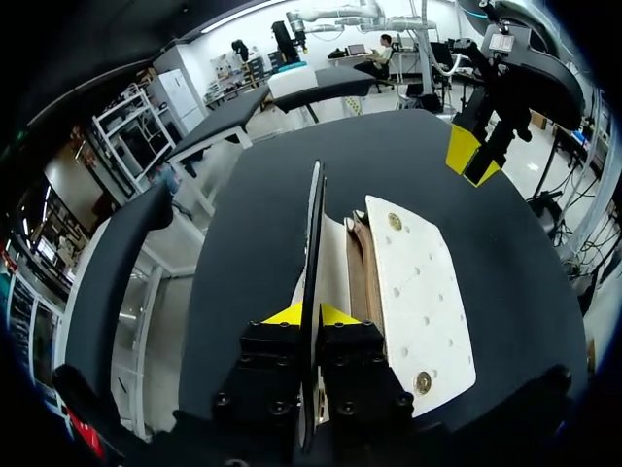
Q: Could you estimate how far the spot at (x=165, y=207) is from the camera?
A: 85.0 cm
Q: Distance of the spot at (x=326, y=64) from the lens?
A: 362.4 cm
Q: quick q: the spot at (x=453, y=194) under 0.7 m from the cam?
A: Yep
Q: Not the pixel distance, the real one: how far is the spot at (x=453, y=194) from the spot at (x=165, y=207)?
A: 113.6 cm
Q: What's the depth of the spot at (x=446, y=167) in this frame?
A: 35.9 cm
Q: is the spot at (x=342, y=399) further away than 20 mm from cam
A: Yep
